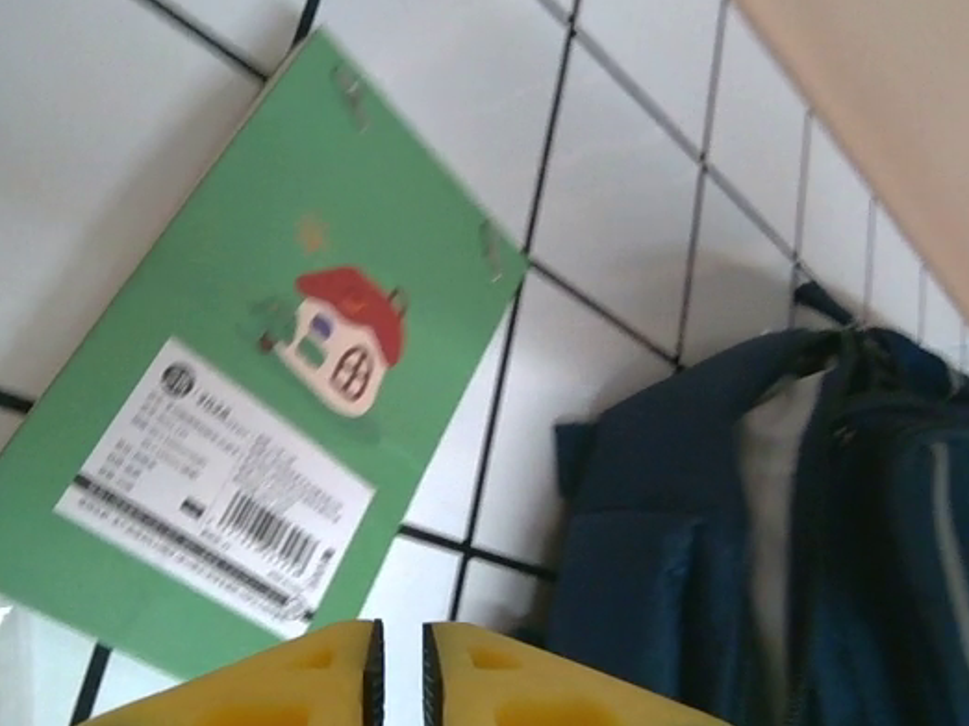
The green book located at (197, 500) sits 3 in from the gripper's fingertips.
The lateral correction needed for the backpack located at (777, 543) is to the right.
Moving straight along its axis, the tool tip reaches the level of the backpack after 4 in.
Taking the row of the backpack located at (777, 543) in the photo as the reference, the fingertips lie below it.
